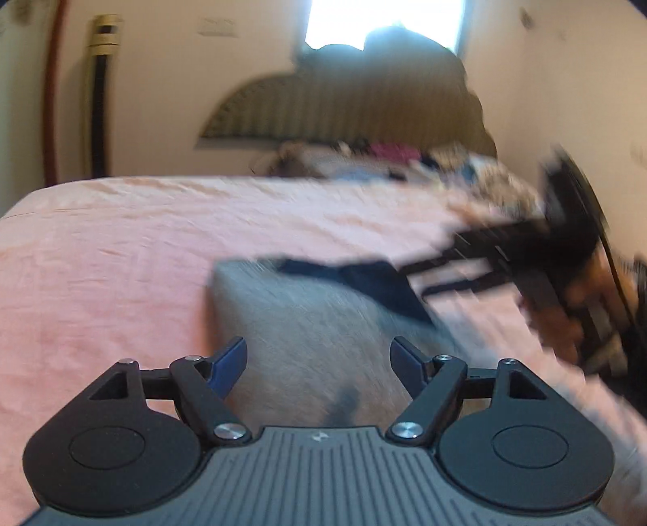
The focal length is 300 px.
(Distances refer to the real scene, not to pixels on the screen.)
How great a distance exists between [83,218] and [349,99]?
1317 mm

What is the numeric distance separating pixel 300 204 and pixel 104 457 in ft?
1.687

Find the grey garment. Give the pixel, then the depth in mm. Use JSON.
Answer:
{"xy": [316, 336], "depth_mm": 209}

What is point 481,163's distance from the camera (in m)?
1.161

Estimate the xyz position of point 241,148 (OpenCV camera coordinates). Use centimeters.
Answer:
(-35.2, -55.1, 126.5)

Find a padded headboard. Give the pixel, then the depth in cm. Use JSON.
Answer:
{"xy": [344, 109], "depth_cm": 132.7}

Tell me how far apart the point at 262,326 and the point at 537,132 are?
2.441 metres

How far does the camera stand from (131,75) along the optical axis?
2.864 ft

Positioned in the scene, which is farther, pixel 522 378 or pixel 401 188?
pixel 401 188

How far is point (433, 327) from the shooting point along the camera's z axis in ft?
0.800

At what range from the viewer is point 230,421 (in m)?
0.064

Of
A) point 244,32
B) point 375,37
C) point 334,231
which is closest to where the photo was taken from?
point 334,231

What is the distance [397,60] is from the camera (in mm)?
1263

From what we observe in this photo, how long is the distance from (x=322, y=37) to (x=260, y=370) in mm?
1512

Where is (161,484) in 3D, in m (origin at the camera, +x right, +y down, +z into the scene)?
(-0.029, 0.040, 0.040)

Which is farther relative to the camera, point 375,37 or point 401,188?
point 375,37

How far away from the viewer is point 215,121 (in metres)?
1.131

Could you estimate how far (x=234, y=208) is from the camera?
1.530ft

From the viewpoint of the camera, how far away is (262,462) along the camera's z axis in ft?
0.165
